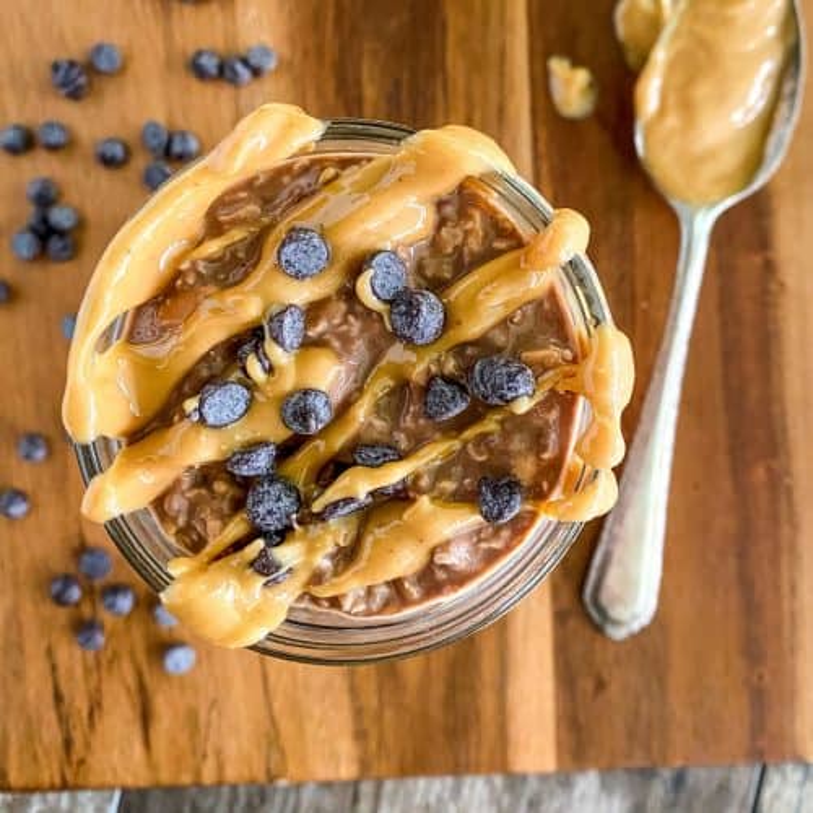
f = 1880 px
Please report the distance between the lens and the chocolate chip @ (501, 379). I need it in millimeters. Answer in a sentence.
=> In camera coordinates, the chocolate chip @ (501, 379) has a depth of 332 mm.
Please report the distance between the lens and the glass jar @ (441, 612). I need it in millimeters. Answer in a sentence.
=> In camera coordinates, the glass jar @ (441, 612) has a depth of 368 mm.
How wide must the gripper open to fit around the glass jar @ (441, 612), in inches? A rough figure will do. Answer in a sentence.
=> The real width of the glass jar @ (441, 612) is roughly 4 in.
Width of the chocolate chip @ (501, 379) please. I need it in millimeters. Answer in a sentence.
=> The estimated width of the chocolate chip @ (501, 379) is 9 mm.
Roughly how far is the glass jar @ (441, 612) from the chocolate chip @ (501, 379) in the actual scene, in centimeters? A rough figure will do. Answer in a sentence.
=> The segment joining the glass jar @ (441, 612) and the chocolate chip @ (501, 379) has a length of 6 cm.
